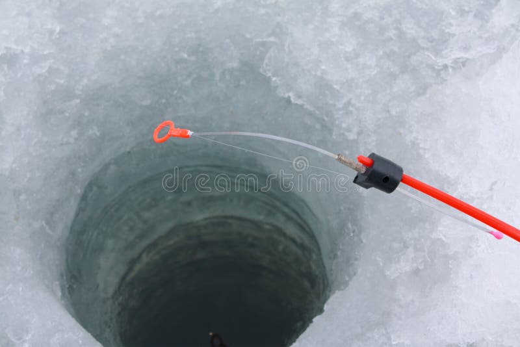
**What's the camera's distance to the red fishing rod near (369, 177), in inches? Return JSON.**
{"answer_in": 11.5}

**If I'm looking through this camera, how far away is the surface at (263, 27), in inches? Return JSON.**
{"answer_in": 13.8}

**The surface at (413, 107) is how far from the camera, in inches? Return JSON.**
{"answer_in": 13.1}

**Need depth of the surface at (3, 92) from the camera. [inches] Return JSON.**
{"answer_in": 12.9}

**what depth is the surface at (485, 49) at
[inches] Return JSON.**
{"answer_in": 13.4}

